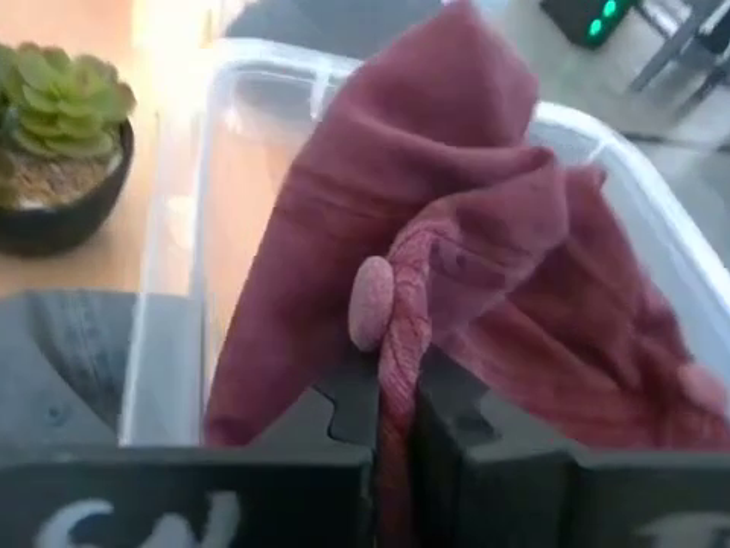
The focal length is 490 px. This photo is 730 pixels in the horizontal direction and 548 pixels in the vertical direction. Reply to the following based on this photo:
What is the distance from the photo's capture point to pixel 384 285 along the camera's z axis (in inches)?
3.58

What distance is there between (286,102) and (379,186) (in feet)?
0.278

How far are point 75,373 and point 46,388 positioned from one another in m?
0.011

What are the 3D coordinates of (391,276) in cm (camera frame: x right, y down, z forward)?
(0.5, 0.0, 9.3)

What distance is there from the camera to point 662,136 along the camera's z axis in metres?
2.642

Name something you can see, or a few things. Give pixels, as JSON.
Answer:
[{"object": "red hat", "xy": [457, 259]}]

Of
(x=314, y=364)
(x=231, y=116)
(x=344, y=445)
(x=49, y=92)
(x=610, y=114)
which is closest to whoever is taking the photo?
(x=344, y=445)

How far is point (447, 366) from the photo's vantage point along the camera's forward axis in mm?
86

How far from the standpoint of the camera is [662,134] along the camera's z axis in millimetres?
2655

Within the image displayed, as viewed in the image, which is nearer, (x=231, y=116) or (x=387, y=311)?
(x=387, y=311)

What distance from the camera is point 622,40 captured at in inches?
121.69

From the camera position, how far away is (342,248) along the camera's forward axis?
115 millimetres

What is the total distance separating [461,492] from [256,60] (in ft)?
0.510

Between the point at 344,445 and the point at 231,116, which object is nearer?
the point at 344,445

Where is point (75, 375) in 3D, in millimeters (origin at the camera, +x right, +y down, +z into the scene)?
(-113, 40, 186)

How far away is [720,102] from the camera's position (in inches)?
124.95

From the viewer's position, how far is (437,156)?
0.113 meters

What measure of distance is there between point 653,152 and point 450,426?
2.871 meters
